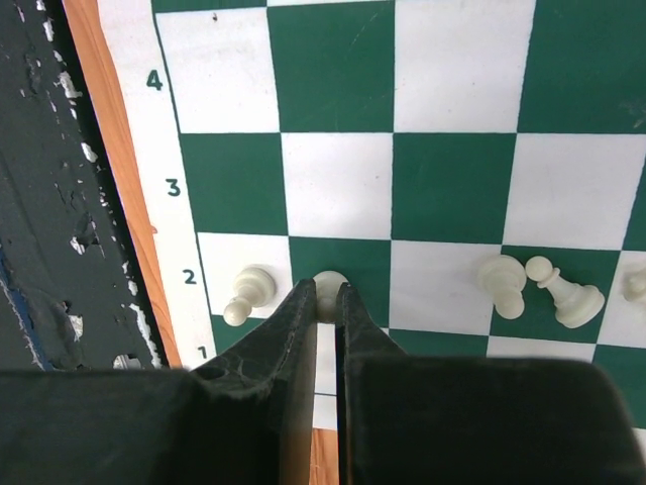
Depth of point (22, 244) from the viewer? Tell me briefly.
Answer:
Along the camera's viewing axis, point (22, 244) is 192mm out.
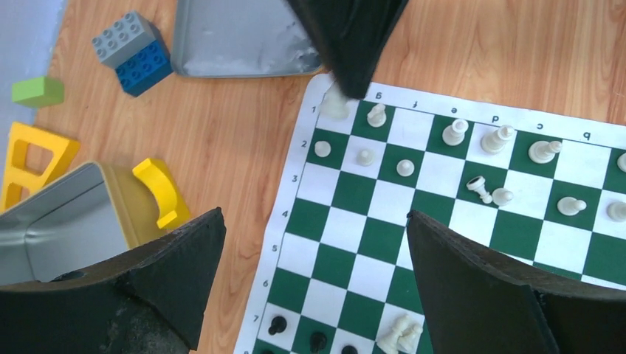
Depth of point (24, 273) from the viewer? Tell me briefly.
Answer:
Along the camera's viewing axis, point (24, 273) is 374mm out.
